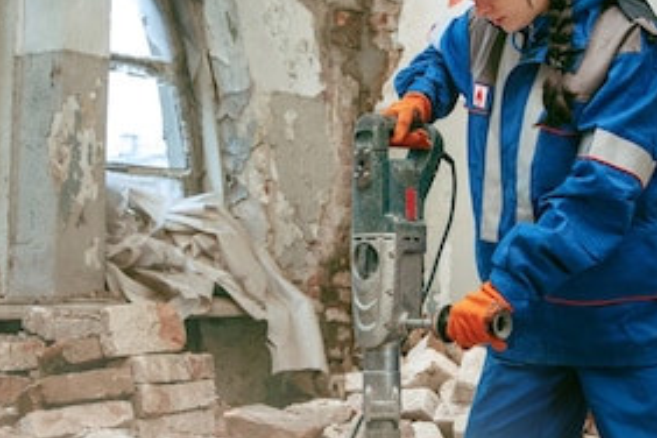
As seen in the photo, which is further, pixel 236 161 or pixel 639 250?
pixel 236 161

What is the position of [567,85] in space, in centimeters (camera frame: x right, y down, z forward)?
(51, -28, 227)

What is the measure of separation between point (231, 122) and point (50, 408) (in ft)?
6.22

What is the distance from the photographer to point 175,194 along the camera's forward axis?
16.9ft

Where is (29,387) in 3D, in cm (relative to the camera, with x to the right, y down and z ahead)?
(-98, 55, 359)

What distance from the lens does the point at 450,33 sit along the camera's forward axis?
2.71 m

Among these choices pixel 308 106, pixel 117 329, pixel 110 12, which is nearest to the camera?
pixel 117 329

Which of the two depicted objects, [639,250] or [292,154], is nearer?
[639,250]

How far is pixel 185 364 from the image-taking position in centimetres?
390

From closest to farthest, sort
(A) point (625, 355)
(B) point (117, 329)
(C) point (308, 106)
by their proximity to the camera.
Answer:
(A) point (625, 355), (B) point (117, 329), (C) point (308, 106)

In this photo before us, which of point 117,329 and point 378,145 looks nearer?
point 378,145

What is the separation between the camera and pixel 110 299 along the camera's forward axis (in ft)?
14.3

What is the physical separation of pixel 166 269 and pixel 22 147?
2.53 feet

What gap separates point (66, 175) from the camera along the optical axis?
4299 mm

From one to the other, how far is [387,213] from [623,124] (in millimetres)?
572

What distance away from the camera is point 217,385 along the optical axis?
15.7 feet

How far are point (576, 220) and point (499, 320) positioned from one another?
25 cm

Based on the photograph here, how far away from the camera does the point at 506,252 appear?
7.08ft

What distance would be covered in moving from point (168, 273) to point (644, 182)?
2750 millimetres

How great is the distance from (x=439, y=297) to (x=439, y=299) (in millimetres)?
12

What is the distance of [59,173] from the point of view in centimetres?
428

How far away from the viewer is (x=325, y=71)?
5428mm

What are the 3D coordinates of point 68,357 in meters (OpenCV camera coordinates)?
(-0.87, 0.47, 3.67)
